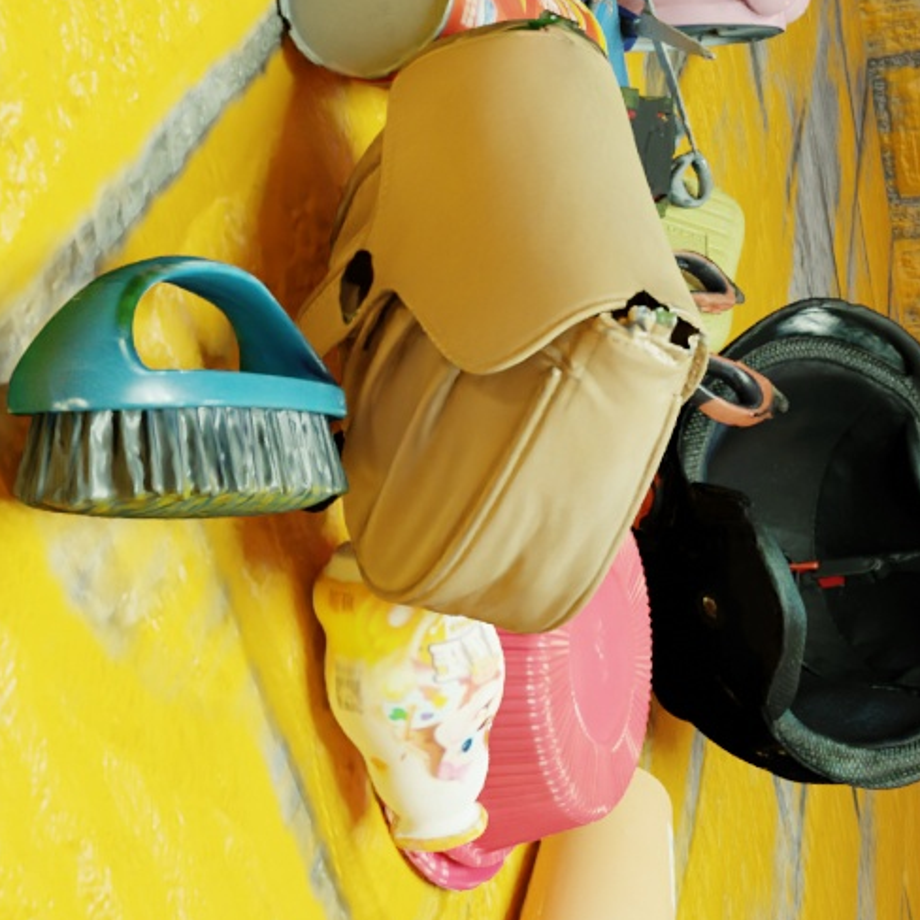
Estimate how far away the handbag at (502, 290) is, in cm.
57.6
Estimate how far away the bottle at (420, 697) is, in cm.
61.1
